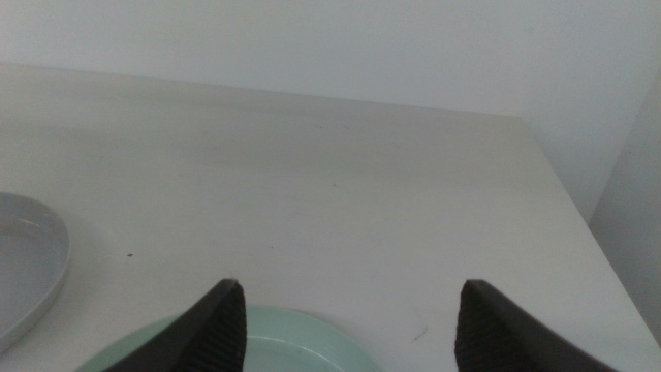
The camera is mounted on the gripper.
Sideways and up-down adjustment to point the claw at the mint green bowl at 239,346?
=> 2.8 cm left and 0.2 cm down.
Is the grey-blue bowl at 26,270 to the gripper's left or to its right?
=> Left.
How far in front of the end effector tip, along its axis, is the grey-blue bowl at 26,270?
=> ~18.3 cm.
